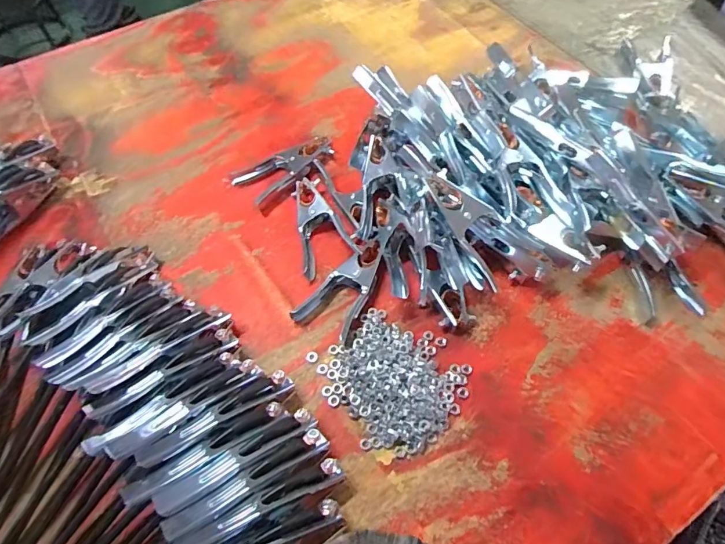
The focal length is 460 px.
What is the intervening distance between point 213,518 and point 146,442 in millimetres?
97

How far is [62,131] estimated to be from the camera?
795 mm

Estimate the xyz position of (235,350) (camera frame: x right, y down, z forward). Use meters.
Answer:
(-0.149, 0.092, 0.543)

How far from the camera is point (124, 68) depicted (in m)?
0.879

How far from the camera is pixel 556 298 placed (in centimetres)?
60.8

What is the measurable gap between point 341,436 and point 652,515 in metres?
0.331

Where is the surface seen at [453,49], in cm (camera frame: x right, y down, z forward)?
(18.1, -44.4, 91.6)

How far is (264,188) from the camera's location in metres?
0.720

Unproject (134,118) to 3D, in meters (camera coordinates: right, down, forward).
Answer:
(-0.402, -0.272, 0.821)

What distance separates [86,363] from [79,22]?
2342mm

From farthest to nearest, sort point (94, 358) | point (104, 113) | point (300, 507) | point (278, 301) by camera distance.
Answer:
point (104, 113)
point (278, 301)
point (94, 358)
point (300, 507)

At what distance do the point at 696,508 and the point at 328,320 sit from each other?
1.468ft

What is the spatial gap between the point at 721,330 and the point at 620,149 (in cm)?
26.5

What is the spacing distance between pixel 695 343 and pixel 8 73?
121.5cm

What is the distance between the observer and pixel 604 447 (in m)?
0.503

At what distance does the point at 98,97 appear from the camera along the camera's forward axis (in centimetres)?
83.7

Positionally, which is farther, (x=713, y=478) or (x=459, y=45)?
(x=459, y=45)

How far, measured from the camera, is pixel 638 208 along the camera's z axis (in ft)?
1.855

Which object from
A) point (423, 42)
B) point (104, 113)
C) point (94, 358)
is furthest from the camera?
point (423, 42)

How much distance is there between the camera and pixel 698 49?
0.865 m

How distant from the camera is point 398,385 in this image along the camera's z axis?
1.709 feet

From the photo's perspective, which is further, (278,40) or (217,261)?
(278,40)

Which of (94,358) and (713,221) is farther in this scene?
(713,221)
